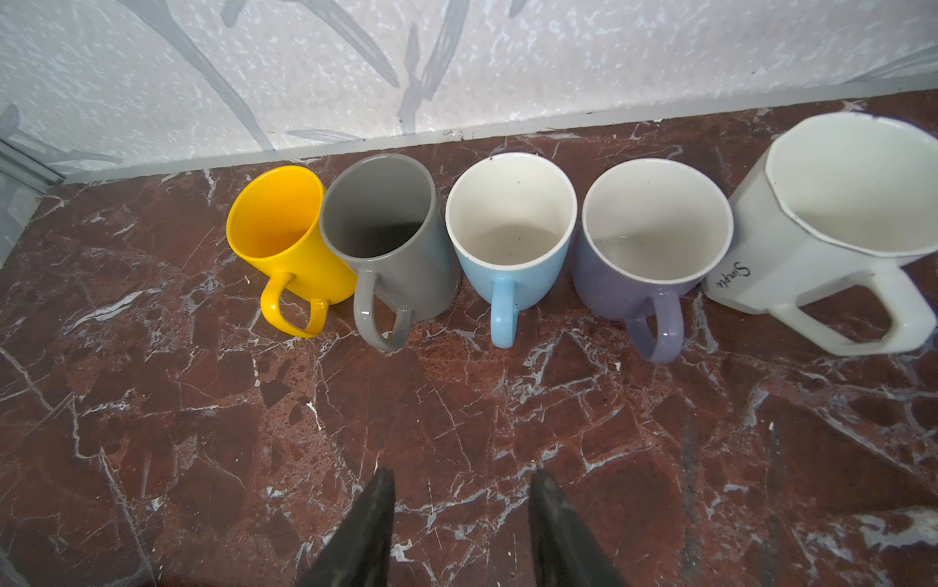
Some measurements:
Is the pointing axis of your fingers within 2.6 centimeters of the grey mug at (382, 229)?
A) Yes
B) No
B
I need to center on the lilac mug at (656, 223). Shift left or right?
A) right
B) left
A
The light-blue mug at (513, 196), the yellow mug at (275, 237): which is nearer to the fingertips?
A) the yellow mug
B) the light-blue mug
B
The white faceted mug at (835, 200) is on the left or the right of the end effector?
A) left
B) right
B
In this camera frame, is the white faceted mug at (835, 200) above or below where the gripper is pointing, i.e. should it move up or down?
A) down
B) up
B
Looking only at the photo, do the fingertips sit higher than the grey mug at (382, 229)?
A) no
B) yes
A
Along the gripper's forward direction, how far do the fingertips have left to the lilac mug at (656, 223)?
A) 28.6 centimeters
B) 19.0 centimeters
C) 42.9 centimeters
B
